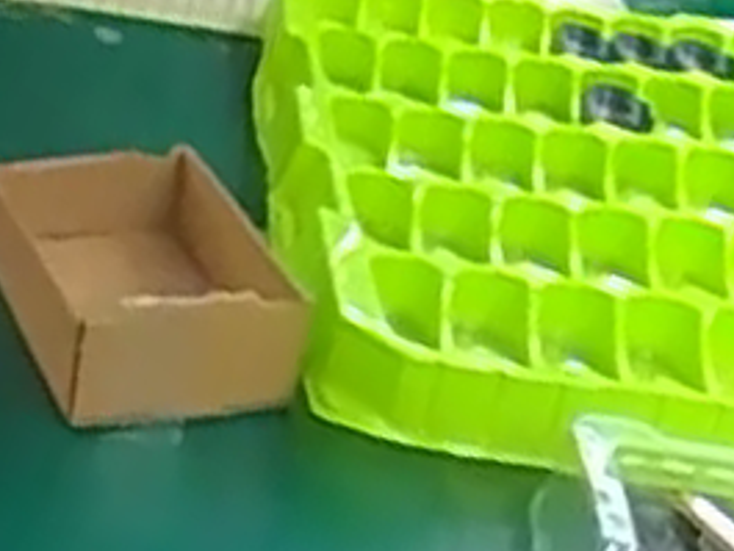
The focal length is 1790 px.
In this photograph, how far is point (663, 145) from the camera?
2.616ft

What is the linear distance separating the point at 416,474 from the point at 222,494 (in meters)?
0.068

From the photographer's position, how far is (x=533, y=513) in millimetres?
574

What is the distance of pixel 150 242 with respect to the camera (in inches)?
26.51

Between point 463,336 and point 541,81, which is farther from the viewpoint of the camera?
point 541,81

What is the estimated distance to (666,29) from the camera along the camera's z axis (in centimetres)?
93.3

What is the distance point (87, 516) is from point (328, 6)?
0.384 meters

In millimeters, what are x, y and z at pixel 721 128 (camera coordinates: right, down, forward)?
(161, -67, 851)

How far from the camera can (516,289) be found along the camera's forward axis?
0.656 meters

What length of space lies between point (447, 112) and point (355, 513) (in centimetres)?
26.2

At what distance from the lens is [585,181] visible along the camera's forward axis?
30.72 inches

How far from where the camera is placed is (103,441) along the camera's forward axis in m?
0.569

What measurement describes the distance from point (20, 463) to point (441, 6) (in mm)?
425

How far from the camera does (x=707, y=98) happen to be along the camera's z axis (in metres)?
0.866

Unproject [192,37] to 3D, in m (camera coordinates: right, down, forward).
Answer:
(-0.087, -0.120, 0.898)

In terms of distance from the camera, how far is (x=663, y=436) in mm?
565

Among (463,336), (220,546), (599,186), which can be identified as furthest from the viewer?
(599,186)

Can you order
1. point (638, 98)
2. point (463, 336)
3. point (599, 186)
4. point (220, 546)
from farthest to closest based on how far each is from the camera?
point (638, 98)
point (599, 186)
point (463, 336)
point (220, 546)

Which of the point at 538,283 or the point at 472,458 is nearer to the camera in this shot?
the point at 472,458

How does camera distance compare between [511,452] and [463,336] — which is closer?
[511,452]

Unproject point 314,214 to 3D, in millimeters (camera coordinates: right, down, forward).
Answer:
(-19, -22, 659)

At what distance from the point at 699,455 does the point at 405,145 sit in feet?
0.800
